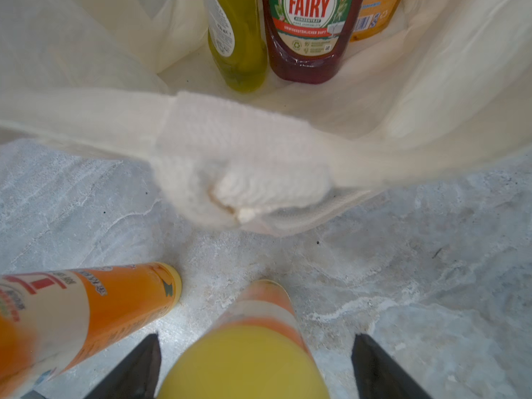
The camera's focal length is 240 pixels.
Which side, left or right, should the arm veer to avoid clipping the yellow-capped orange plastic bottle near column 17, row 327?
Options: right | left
right
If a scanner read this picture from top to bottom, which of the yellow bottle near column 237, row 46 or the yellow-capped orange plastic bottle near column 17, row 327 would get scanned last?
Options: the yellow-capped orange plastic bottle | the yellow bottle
the yellow-capped orange plastic bottle
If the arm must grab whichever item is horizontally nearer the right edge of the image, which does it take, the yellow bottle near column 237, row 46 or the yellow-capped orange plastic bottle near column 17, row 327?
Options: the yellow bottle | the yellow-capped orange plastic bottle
the yellow bottle
